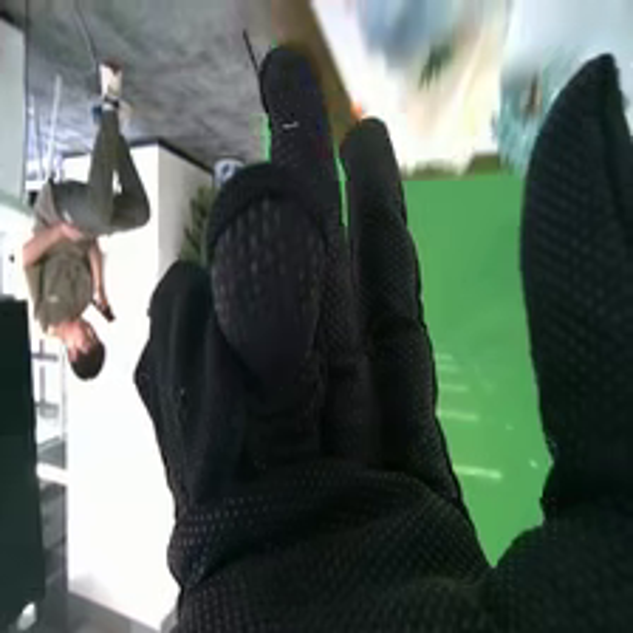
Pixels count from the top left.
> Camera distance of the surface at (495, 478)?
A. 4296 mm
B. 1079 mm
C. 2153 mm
B. 1079 mm
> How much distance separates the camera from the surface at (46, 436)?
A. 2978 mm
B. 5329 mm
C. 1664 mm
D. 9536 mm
A. 2978 mm
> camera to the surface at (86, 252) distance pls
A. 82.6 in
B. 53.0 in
A. 82.6 in
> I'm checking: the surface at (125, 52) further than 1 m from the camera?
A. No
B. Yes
B. Yes
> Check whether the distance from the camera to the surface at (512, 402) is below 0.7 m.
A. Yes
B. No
B. No
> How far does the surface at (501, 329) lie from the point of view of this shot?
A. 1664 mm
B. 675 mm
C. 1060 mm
C. 1060 mm
